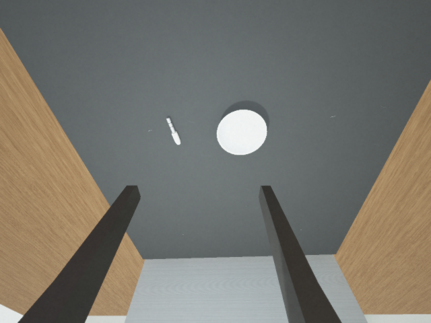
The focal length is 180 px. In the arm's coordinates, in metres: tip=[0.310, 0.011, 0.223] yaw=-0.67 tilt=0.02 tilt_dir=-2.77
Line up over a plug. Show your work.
Plug: at (174, 132)
Going straight down, the gripper lands at: (213, 85)
Error right in the image ~ -0.075 m
Error up in the image ~ -0.081 m
Image right, in the arm's axes = (cos(yaw), sin(yaw)) = (cos(-0.67), sin(-0.67)) = (0.784, -0.621)
Image up, in the arm's axes = (-sin(yaw), cos(yaw)) = (0.621, 0.784)
Move = error right * image right + error up * image up = -0.075 * (0.784, -0.621) + (-0.081) * (0.621, 0.784) = (-0.109, -0.017) m
Target = tip + move = (0.310, 0.011) + (-0.109, -0.017) = (0.201, -0.006) m
Distance to move = sqrt((-0.109)**2 + (-0.017)**2) = 0.110 m
Already lined up (within 0.02 m)? 0.110 >= 0.02, so no
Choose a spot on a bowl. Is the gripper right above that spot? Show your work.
Bowl: at (242, 132)
Going straight down, the gripper lands at: (213, 85)
Error right in the image ~ 0.053 m
Error up in the image ~ -0.083 m
Image right, in the arm's axes = (cos(yaw), sin(yaw)) = (cos(-0.67), sin(-0.67)) = (0.784, -0.621)
Image up, in the arm's axes = (-sin(yaw), cos(yaw)) = (0.621, 0.784)
Move = error right * image right + error up * image up = 0.053 * (0.784, -0.621) + (-0.083) * (0.621, 0.784) = (-0.010, -0.098) m
Target = tip + move = (0.310, 0.011) + (-0.010, -0.098) = (0.300, -0.087) m
Distance to move = sqrt((-0.010)**2 + (-0.098)**2) = 0.099 m
Lined up (within 0.02 m)? 0.099 >= 0.02, so no
